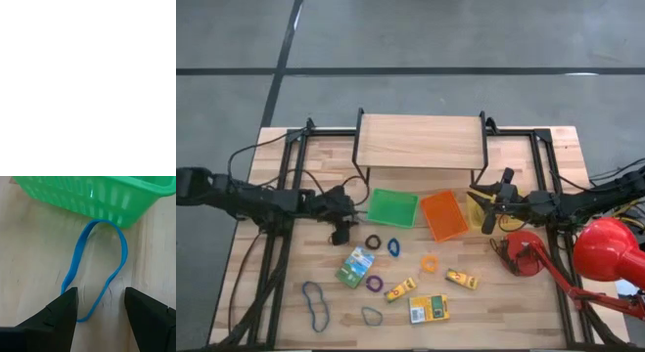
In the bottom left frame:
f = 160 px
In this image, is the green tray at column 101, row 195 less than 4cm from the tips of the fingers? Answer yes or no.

no

